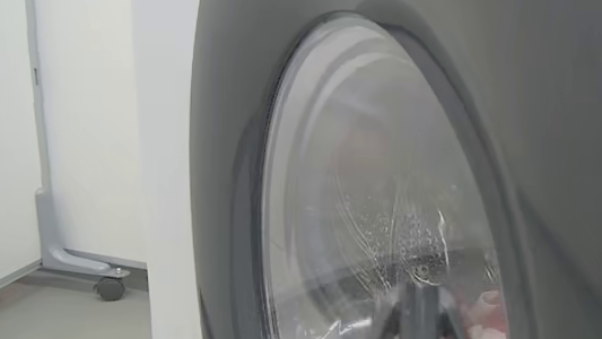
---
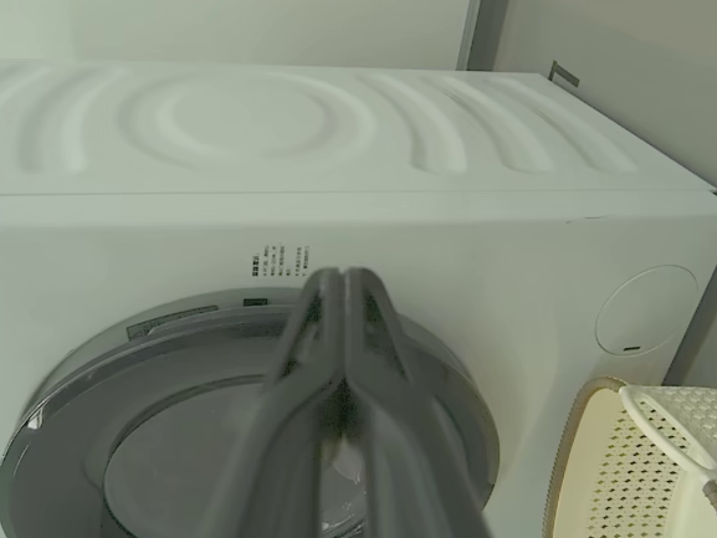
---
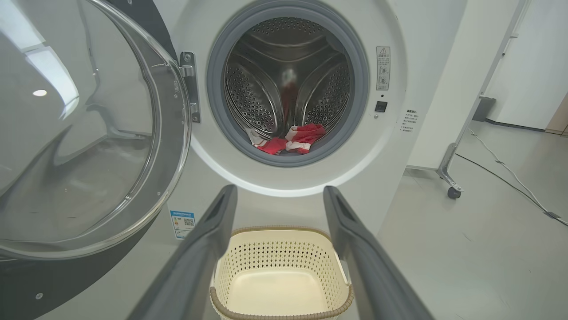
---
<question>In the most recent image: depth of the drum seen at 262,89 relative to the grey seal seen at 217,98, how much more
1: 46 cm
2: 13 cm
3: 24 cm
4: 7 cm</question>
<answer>3</answer>
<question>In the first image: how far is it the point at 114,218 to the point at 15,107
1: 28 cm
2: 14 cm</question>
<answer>1</answer>
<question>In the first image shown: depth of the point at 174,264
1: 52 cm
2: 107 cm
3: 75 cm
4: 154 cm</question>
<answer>1</answer>
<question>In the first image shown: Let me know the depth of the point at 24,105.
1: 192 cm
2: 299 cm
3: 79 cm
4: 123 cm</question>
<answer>4</answer>
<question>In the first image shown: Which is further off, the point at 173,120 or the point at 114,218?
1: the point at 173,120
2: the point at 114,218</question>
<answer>2</answer>
